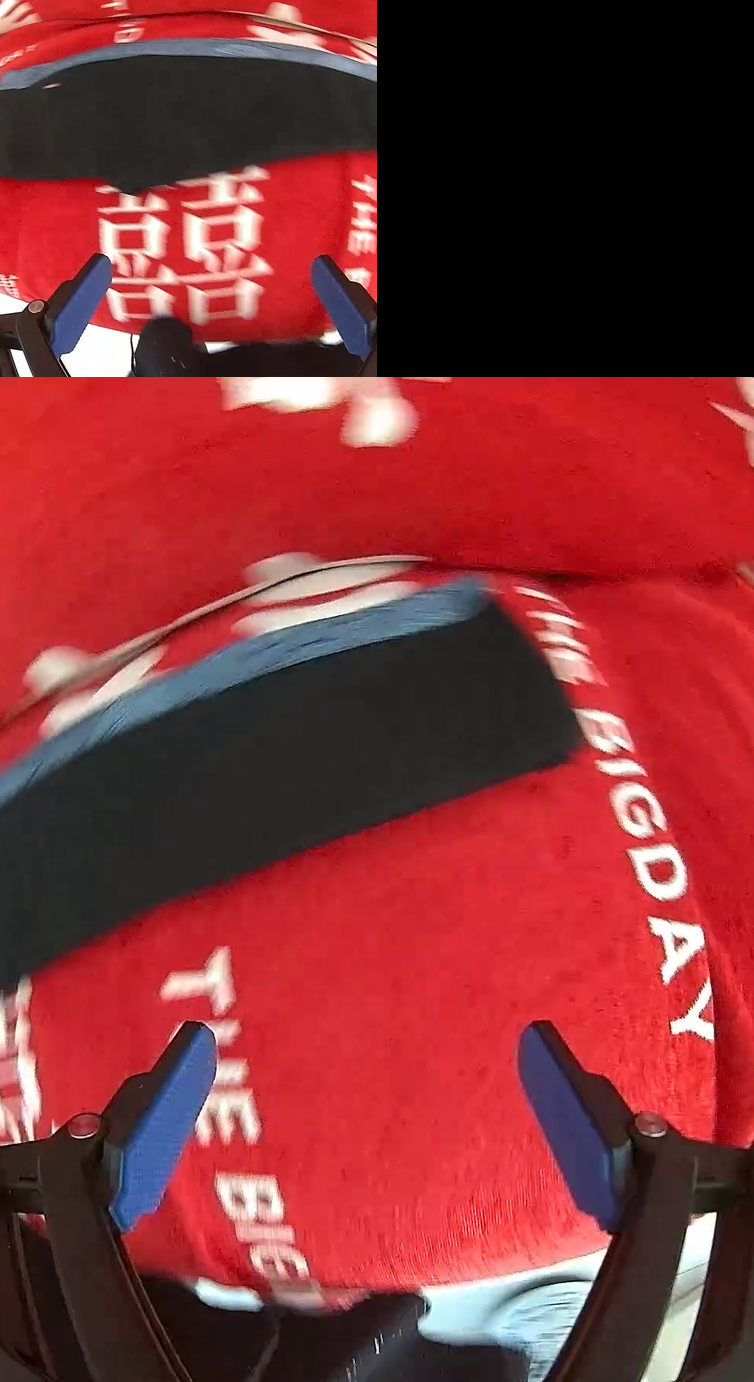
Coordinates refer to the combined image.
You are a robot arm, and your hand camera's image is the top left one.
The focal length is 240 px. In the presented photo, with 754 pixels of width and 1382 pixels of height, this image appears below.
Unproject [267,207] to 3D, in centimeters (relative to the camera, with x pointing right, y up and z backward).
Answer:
(9.1, -2.3, -26.7)

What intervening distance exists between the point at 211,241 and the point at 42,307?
214 millimetres

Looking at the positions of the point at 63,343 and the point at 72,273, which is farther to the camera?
the point at 72,273

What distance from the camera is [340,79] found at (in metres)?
0.273

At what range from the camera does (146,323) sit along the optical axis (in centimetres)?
28.2

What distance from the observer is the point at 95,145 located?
26.9 cm

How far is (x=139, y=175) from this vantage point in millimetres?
263

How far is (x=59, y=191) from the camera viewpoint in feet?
0.944

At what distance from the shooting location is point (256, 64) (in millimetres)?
280

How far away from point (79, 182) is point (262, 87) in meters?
0.261

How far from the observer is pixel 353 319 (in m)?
0.061

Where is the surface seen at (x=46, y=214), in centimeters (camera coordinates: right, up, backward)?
(-19.9, -3.6, -29.0)

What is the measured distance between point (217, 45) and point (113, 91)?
0.150 meters

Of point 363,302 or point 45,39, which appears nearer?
point 363,302

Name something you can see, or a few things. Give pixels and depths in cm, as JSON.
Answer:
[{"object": "red sofa cover", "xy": [305, 224], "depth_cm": 26.4}, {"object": "black pants", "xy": [201, 115], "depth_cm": 26.9}]

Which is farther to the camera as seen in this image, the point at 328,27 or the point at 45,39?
the point at 45,39

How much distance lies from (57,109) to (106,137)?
97mm

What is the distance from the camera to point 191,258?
0.268 meters
